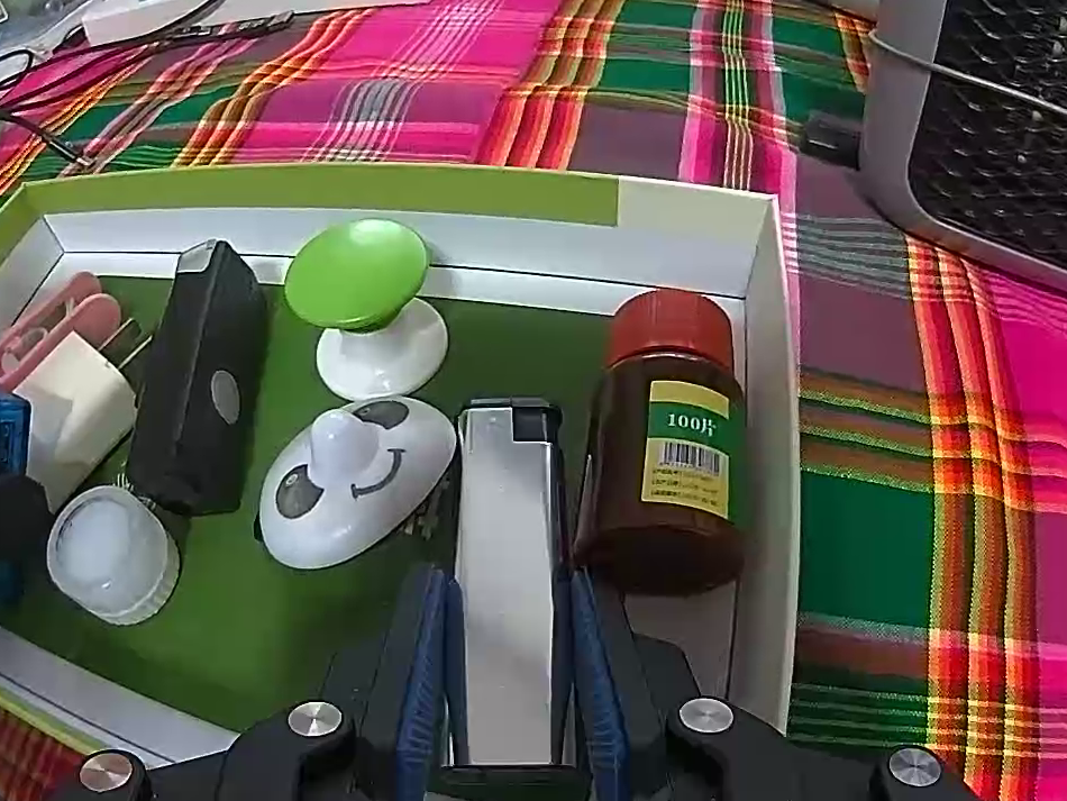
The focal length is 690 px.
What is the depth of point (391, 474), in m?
0.13
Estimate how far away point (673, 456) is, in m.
0.11
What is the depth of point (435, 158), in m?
0.23
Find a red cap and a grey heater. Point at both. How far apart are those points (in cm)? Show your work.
Red cap: pixel (669, 320), depth ≈ 13.3 cm
Grey heater: pixel (1031, 167), depth ≈ 14.0 cm
Offset across the image ≈ 12.3 cm
Depth offset = 14.0 − 13.3 = 0.7 cm
Total distance = √(offset across the image² + depth offset²) = √(12.3² + 0.7²) = 12.3 cm
